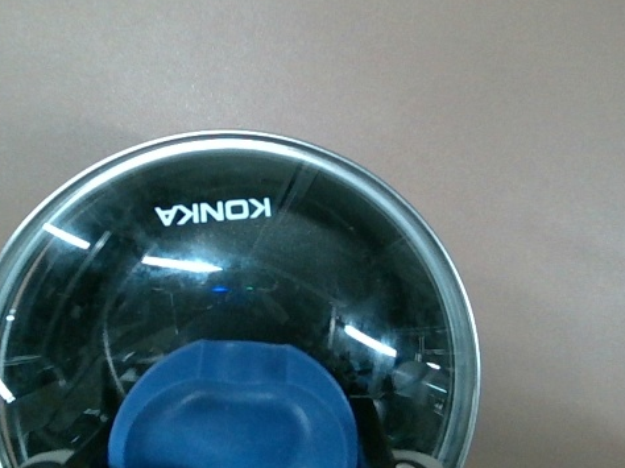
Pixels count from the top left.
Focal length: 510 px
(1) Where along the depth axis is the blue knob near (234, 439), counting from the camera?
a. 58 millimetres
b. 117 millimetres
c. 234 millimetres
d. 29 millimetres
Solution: b. 117 millimetres
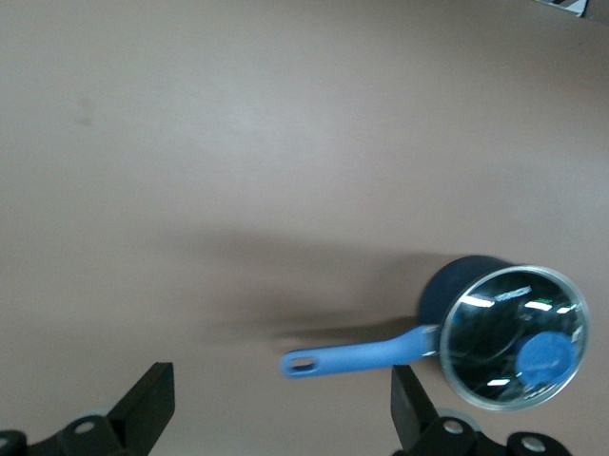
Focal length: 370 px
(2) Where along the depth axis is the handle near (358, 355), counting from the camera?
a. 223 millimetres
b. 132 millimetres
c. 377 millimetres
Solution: c. 377 millimetres
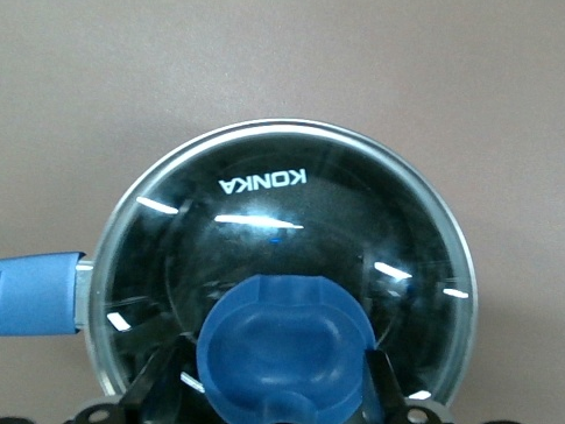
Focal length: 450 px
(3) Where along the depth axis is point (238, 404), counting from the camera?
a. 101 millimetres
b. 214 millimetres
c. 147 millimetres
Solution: c. 147 millimetres
